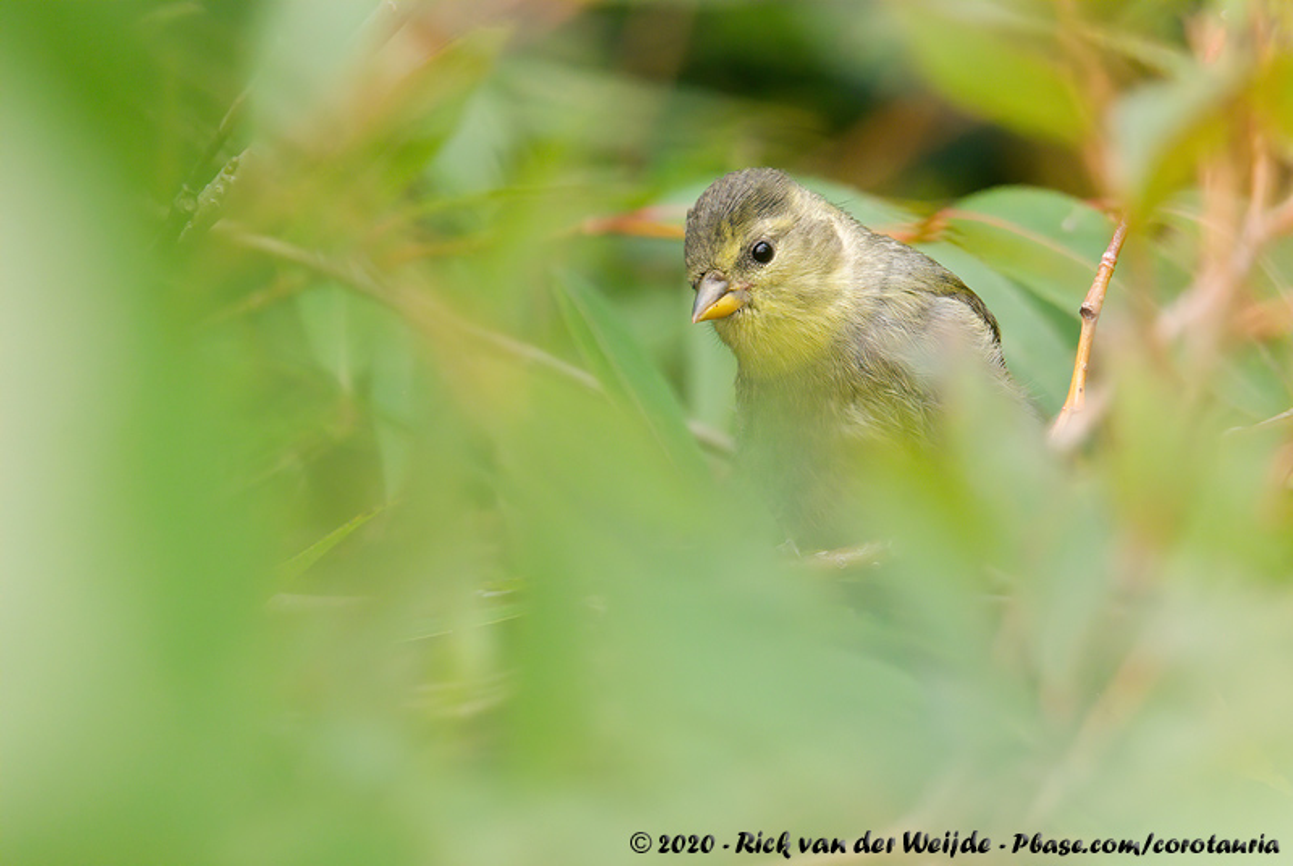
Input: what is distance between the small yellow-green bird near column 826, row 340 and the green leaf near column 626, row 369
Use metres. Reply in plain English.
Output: Straight-line distance, the small yellow-green bird near column 826, row 340 to the green leaf near column 626, row 369: 0.038 meters.
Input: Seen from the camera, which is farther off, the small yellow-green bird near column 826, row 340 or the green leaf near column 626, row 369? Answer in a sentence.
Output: Out of the small yellow-green bird near column 826, row 340 and the green leaf near column 626, row 369, the one further from the camera is the small yellow-green bird.
